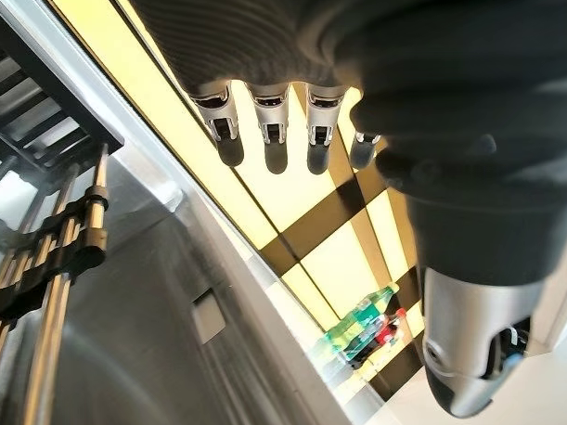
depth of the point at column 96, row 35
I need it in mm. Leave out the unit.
729

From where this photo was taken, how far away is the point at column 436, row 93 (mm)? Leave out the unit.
53

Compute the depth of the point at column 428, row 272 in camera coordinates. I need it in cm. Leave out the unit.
7.8

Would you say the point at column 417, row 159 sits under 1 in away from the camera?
No

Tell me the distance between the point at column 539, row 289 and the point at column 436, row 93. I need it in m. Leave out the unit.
0.053

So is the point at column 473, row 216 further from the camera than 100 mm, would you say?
No

